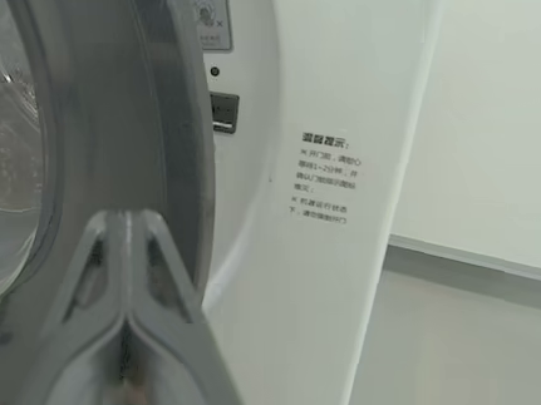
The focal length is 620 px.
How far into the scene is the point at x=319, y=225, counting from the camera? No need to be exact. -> I'd estimate 33 centimetres.
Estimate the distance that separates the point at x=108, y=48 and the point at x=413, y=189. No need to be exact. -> I get 82 centimetres.
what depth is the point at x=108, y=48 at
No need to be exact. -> Close to 21 centimetres.
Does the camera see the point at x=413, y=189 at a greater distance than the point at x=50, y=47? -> yes
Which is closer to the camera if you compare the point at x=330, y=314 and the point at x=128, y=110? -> Closer: the point at x=128, y=110
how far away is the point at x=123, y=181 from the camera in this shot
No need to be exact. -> Depth: 23 centimetres.
